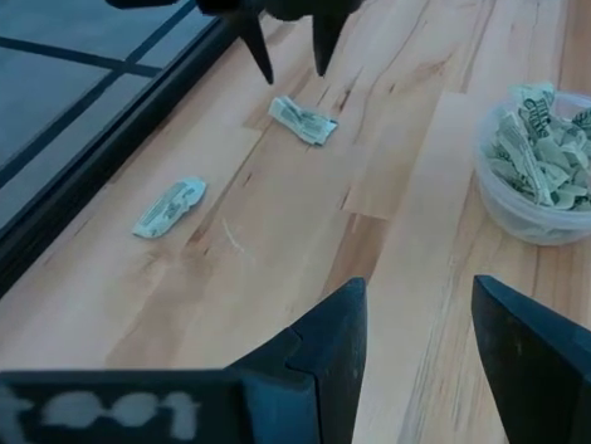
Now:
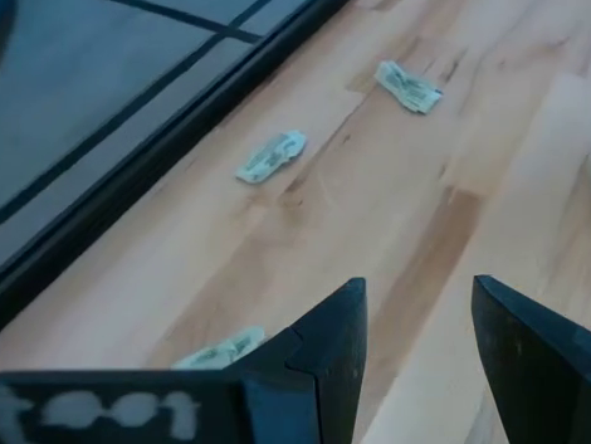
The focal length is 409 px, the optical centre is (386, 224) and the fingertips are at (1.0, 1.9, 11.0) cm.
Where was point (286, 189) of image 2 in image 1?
[189, 239]
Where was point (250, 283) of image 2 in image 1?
[160, 344]
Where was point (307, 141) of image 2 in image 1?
[207, 187]
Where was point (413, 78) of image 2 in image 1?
[307, 111]
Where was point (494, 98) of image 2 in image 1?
[387, 122]
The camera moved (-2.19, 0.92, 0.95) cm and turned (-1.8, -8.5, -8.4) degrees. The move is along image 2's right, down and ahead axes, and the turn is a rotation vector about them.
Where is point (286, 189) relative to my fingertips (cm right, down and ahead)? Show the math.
Match in image 1: (189, 239)
Lens distortion: small
Without the rotation = (189, 239) rotated by (1.8, 8.5, 8.4) degrees = (260, 203)
Shift in x = 260 − 286 = -26 px
Pixels from centre = 260 − 386 = -126 px
Depth = (focal length × move right − pixels from centre × move ahead) / shift = (409 × (-2.19) − (-126) × 0.95) / (-26) = (-895.71 − (-119.7)) / (-26) = -776.01 / (-26) = 29.8 cm
Right of the camera = (x − centre x) × depth / focal length = (286 − 386) × 29.8 / 409 = -7.3 cm
Down from the camera = (y − centre y) × depth / focal length = (189 − 224) × 29.8 / 409 = -2.6 cm
From the fingertips = (right, down, depth) − fingertips = (-7.3, -2.6, 29.8) − (1.0, 1.9, 11.0) = (-8.3, -4.5, 18.8) cm
Would the fingertips close on that exact spot? no
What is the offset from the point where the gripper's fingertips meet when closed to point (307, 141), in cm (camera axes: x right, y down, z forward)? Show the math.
Match in image 1: (207, 187)
Lens distortion: small
Without the rotation = (207, 187) rotated by (1.8, 8.5, 8.4) degrees = (282, 156)
Shift in x = 282 − 307 = -25 px
Pixels from centre = 282 − 386 = -104 px
Depth = (focal length × move right − pixels from centre × move ahead) / shift = (409 × (-2.19) − (-104) × 0.95) / (-25) = (-895.71 − (-98.8)) / (-25) = -796.91 / (-25) = 31.9 cm
Right of the camera = (x − centre x) × depth / focal length = (307 − 386) × 31.9 / 409 = -6.2 cm
Down from the camera = (y − centre y) × depth / focal length = (141 − 224) × 31.9 / 409 = -6.5 cm
From the fingertips = (right, down, depth) − fingertips = (-6.2, -6.5, 31.9) − (1.0, 1.9, 11.0) = (-7.2, -8.4, 20.9) cm
Would the fingertips close on that exact spot? no
